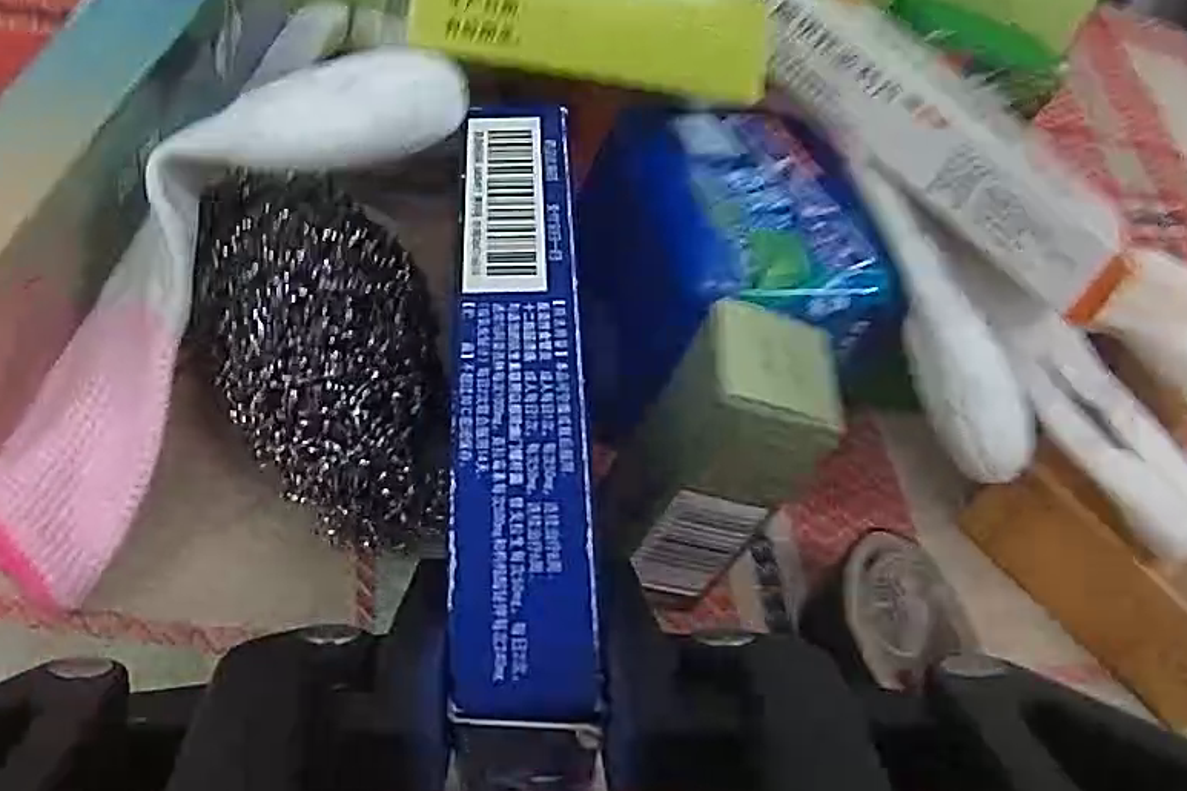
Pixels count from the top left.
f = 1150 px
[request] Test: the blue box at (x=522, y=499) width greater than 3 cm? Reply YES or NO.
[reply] NO
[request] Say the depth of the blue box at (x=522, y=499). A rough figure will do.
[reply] 13 cm
